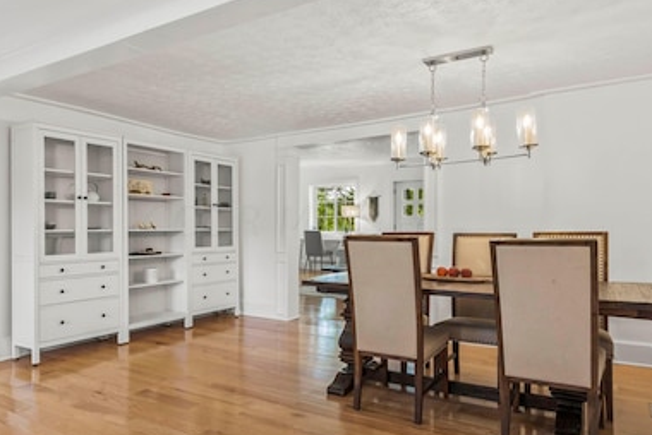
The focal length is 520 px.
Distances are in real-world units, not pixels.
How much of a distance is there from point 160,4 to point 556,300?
96.5 inches

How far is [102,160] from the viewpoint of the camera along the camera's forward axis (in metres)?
4.74

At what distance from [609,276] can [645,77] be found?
1613mm

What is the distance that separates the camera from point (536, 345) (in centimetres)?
285

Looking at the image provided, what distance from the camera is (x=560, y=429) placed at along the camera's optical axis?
9.81 feet

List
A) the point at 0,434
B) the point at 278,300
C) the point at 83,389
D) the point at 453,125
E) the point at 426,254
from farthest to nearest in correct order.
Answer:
1. the point at 278,300
2. the point at 453,125
3. the point at 426,254
4. the point at 83,389
5. the point at 0,434

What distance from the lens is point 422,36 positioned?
10.8 feet

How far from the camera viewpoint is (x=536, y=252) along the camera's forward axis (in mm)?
2763

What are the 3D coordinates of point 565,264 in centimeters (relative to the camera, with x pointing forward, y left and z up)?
(272, -113, -23)

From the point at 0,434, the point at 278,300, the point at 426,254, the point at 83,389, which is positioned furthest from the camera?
the point at 278,300

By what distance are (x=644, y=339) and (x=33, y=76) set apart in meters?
5.02

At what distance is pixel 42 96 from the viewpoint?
14.3 feet

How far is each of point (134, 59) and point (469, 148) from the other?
324 cm

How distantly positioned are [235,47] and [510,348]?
93.9 inches

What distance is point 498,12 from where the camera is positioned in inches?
118

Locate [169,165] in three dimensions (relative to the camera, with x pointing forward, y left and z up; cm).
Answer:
(588, 185, 61)

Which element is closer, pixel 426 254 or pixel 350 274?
pixel 350 274

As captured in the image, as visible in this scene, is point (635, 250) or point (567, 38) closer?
point (567, 38)

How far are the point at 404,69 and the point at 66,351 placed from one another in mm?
3756

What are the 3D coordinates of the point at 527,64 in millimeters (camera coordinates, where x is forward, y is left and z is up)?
(3996, -1409, 1101)

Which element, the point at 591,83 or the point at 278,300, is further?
the point at 278,300

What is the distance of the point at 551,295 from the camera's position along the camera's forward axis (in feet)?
9.11

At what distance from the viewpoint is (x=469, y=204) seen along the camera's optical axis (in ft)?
17.3
